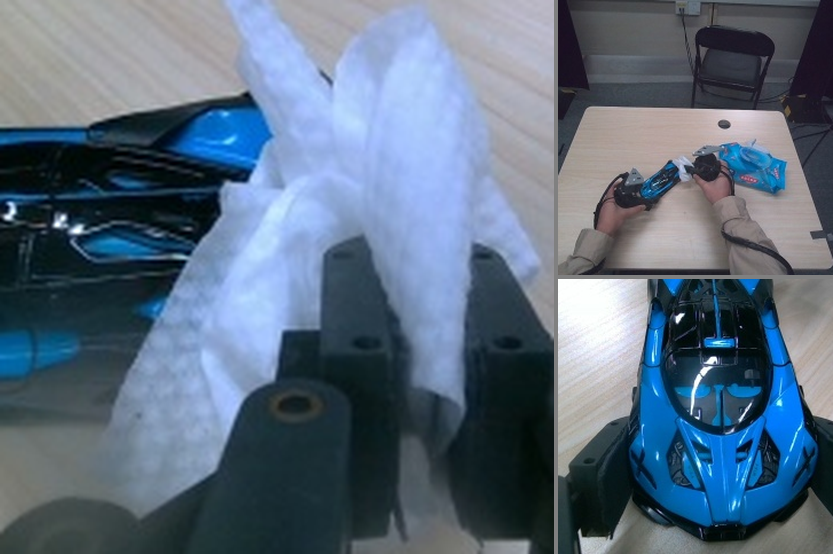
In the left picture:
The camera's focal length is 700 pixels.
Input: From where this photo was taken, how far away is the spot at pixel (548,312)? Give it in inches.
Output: Maybe 5.7in.
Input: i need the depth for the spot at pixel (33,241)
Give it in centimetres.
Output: About 13.6cm from the camera.
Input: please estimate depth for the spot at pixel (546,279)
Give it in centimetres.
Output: Around 14.9cm.
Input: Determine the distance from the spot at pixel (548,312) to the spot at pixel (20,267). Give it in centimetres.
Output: Around 10.7cm, point to point.
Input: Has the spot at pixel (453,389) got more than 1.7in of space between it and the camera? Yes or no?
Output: yes
